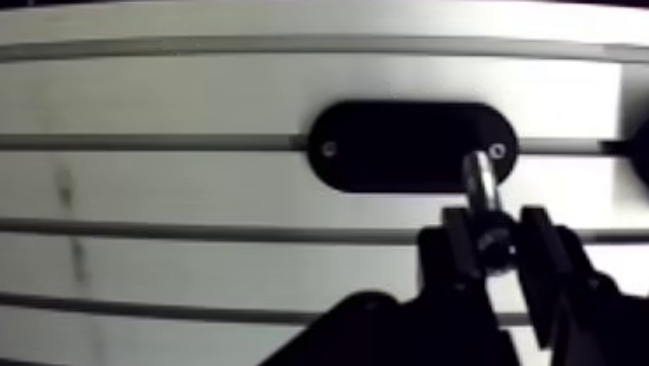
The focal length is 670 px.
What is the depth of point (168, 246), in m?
0.35
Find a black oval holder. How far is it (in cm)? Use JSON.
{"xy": [385, 146], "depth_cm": 32.2}
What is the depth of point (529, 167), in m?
0.34
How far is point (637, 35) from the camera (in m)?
0.32
